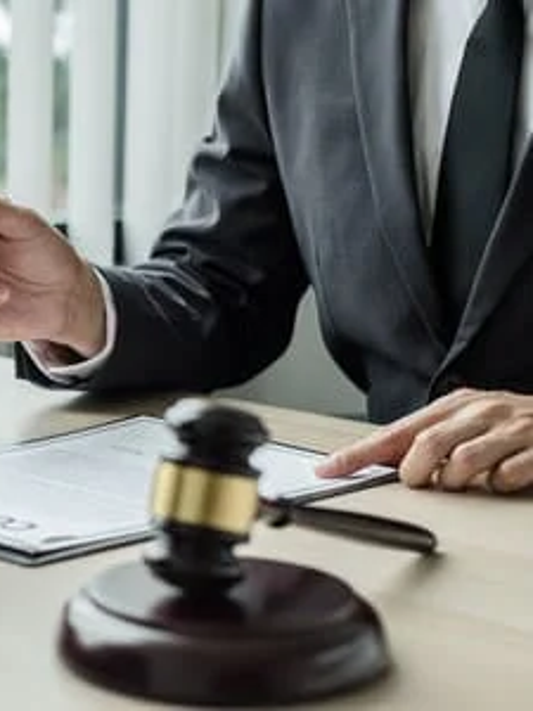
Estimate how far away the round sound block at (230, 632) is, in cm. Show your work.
Edge pixels: (58, 640), (383, 627)
Actual size ≈ 13.6 cm
Size in pixels = √((383 − 58)² + (640 − 627)²) = 325 px
Focal length ≈ 2610 px
Distance from the camera = focal length × actual size ÷ size in pixels = 2610 × 13.6 ÷ 325 = 109.2 cm
